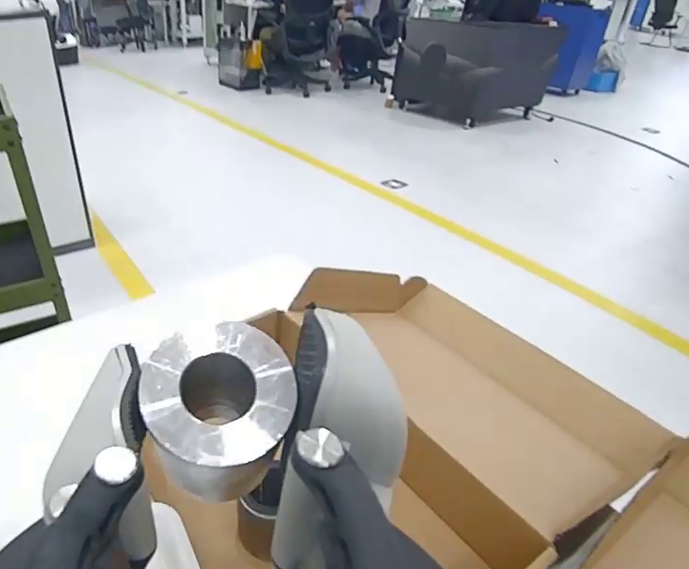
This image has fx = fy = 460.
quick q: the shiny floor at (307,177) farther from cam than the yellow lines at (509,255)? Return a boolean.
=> true
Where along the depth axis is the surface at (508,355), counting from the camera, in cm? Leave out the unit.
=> 56.9
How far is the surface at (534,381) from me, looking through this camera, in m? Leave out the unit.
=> 0.543
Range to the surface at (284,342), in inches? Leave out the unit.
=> 19.9
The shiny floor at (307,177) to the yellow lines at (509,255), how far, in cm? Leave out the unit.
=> 110.4
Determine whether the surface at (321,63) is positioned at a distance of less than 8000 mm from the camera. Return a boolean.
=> true
